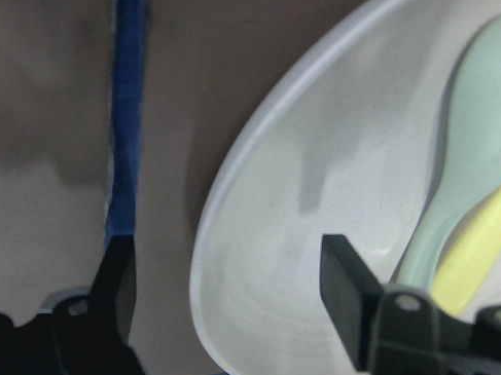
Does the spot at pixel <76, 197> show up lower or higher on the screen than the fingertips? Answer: higher
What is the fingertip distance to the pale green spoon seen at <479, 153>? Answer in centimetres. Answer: 9
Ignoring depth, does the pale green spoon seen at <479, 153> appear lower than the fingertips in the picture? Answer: no
